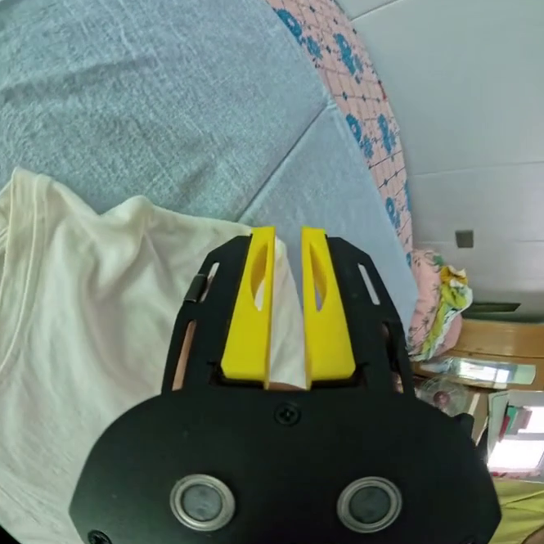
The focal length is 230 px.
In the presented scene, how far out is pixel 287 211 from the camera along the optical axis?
0.833 feet

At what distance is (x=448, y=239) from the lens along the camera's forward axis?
1134 millimetres

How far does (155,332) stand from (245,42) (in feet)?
1.018

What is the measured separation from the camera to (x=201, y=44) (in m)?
0.148

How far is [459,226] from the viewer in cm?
97.7

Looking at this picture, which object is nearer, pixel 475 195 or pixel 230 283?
pixel 230 283

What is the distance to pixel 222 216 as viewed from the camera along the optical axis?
0.201 metres

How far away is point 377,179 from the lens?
1.413 feet

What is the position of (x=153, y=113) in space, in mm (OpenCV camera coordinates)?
(-98, -122, 142)

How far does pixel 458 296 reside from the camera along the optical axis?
3.419 feet

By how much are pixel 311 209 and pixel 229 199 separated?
0.119m

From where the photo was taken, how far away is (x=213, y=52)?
0.158 meters

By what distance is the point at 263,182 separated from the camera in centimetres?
22.5

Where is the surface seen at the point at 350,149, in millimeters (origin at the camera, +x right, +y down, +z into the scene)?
(132, -202, 334)

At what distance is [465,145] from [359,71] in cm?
51.6

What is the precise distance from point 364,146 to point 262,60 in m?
0.273

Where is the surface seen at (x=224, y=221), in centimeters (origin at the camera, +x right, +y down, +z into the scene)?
(-4.2, -4.4, 19.6)

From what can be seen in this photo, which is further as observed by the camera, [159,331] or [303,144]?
[303,144]

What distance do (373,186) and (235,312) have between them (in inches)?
16.61

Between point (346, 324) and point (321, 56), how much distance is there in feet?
1.425

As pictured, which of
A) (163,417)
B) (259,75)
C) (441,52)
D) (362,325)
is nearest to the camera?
(163,417)

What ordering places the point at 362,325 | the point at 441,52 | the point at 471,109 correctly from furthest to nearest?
the point at 471,109
the point at 441,52
the point at 362,325

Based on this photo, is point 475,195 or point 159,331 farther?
point 475,195
